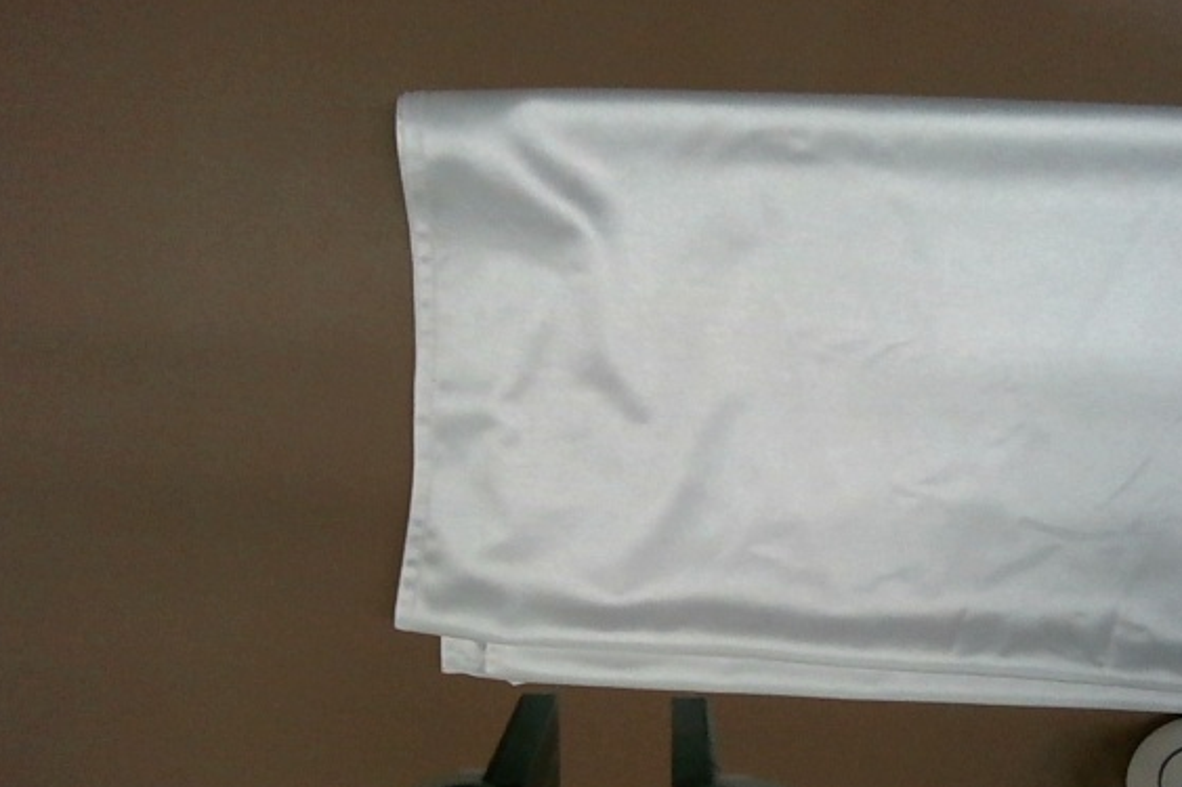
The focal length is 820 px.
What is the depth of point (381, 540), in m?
0.509
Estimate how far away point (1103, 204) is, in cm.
45.6
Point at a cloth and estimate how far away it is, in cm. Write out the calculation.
Position in the image: (817, 395)
Edge pixels: (854, 696), (872, 98)
Apparent span = sqrt((872 - 854)^2 + (696 - 98)^2) = 598 px
Actual span ≈ 35.1 cm
Depth = focal length * actual span / apparent span = 820 * 35.1 / 598 = 48.1 cm
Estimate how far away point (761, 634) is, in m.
0.499
